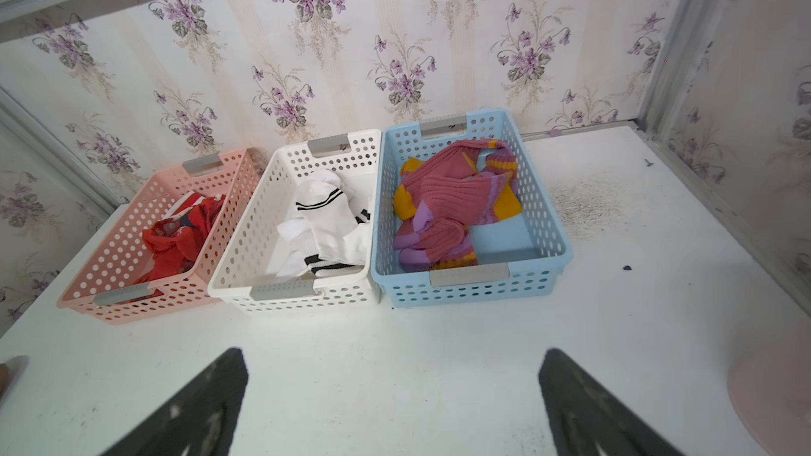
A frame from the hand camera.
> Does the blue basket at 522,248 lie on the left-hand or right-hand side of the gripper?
Right
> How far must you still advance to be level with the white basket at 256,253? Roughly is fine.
316mm
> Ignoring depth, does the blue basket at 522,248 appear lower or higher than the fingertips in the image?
Higher
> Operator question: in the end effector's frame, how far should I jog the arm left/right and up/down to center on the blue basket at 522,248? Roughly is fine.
180mm right, 151mm down
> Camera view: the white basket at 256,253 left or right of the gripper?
Left
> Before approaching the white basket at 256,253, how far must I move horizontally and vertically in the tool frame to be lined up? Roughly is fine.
209mm left, 197mm down
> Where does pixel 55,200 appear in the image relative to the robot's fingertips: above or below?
Above
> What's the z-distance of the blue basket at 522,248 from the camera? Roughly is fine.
403mm
